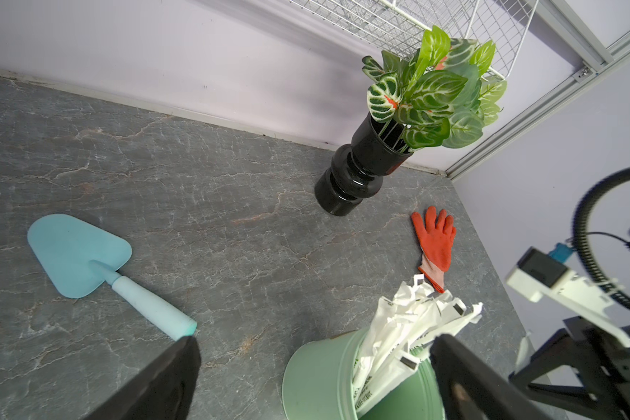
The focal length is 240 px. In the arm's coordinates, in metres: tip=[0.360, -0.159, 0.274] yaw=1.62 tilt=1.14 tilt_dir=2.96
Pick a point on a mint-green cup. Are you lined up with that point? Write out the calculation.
Mint-green cup: pixel (318, 374)
Going straight down, the gripper lands at: (212, 379)
Gap right in the picture ≈ 0.087 m
Gap up in the picture ≈ 0.002 m
Picture right, in the arm's axes = (cos(yaw), sin(yaw)) = (cos(1.62), sin(1.62)) = (-0.049, 0.999)
Picture up, in the arm's axes = (-sin(yaw), cos(yaw)) = (-0.999, -0.049)
Move = gap right × picture right + gap up × picture up = 0.087 × (-0.049, 0.999) + 0.002 × (-0.999, -0.049) = (-0.006, 0.087) m
Goal = tip + move = (0.360, -0.159) + (-0.006, 0.087) = (0.354, -0.072) m
Distance to move = √((-0.006)² + 0.087²) = 0.087 m
Lined up (within 0.02 m)? 0.087 ≥ 0.02, so no
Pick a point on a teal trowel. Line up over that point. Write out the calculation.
Teal trowel: pixel (81, 254)
Going straight down, the gripper lands at: (212, 379)
Gap right in the picture ≈ -0.169 m
Gap up in the picture ≈ 0.108 m
Picture right, in the arm's axes = (cos(yaw), sin(yaw)) = (cos(1.62), sin(1.62)) = (-0.049, 0.999)
Picture up, in the arm's axes = (-sin(yaw), cos(yaw)) = (-0.999, -0.049)
Move = gap right × picture right + gap up × picture up = -0.169 × (-0.049, 0.999) + 0.108 × (-0.999, -0.049) = (-0.100, -0.174) m
Goal = tip + move = (0.360, -0.159) + (-0.100, -0.174) = (0.260, -0.333) m
Distance to move = √((-0.100)² + (-0.174)²) = 0.201 m
Lined up to begin with (within 0.02 m)? 0.201 ≥ 0.02, so no
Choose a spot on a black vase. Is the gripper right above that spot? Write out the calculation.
Black vase: pixel (363, 160)
Going straight down, the gripper lands at: (212, 379)
Gap right in the picture ≈ 0.143 m
Gap up in the picture ≈ 0.262 m
Picture right, in the arm's axes = (cos(yaw), sin(yaw)) = (cos(1.62), sin(1.62)) = (-0.049, 0.999)
Picture up, in the arm's axes = (-sin(yaw), cos(yaw)) = (-0.999, -0.049)
Move = gap right × picture right + gap up × picture up = 0.143 × (-0.049, 0.999) + 0.262 × (-0.999, -0.049) = (-0.269, 0.130) m
Goal = tip + move = (0.360, -0.159) + (-0.269, 0.130) = (0.091, -0.029) m
Distance to move = √((-0.269)² + 0.130²) = 0.299 m
Lined up (within 0.02 m)? 0.299 ≥ 0.02, so no
